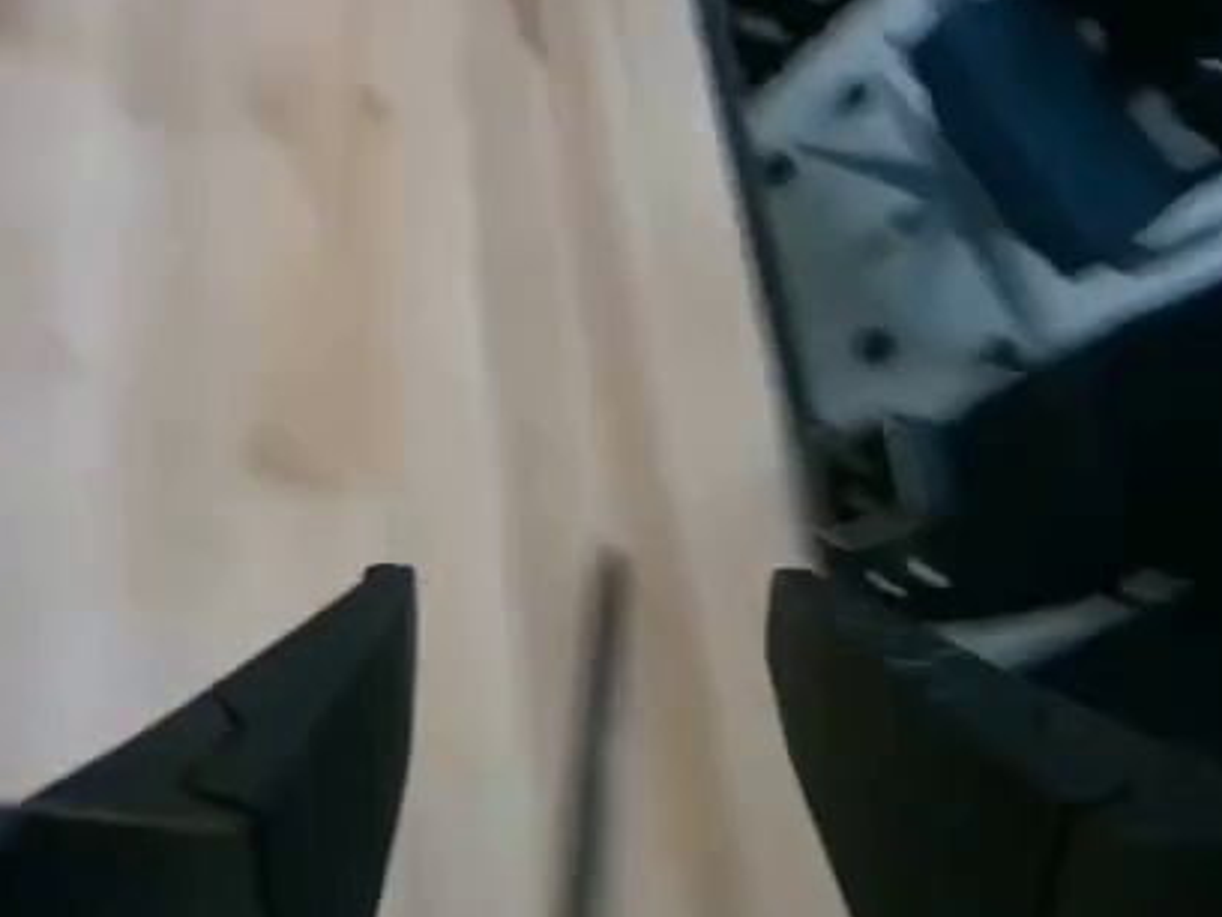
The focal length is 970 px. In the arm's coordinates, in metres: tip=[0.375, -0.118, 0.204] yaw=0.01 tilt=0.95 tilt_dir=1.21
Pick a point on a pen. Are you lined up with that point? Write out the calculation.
Pen: at (588, 747)
Going straight down, the gripper lands at: (223, 829)
Error right in the image ≈ 0.116 m
Error up in the image ≈ 0.033 m
Image right, in the arm's axes = (cos(yaw), sin(yaw)) = (cos(0.01), sin(0.01)) = (1.000, 0.010)
Image up, in the arm's axes = (-sin(yaw), cos(yaw)) = (-0.010, 1.000)
Move = error right × image right + error up × image up = 0.116 × (1.000, 0.010) + 0.033 × (-0.010, 1.000) = (0.116, 0.034) m
Target = tip + move = (0.375, -0.118) + (0.116, 0.034) = (0.491, -0.084) m
Distance to move = √(0.116² + 0.034²) = 0.121 m
Lined up (within 0.02 m)? 0.121 ≥ 0.02, so no
